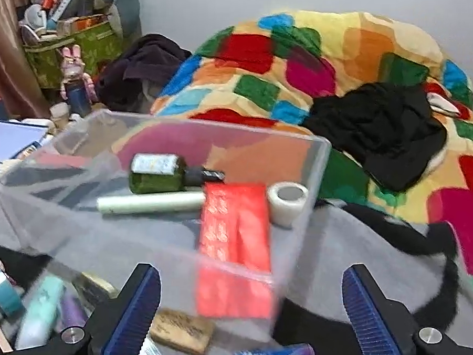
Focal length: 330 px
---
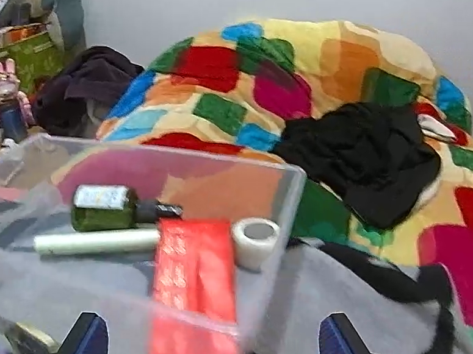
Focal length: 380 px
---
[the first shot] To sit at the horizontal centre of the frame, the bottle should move right.
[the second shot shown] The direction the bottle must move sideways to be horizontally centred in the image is right.
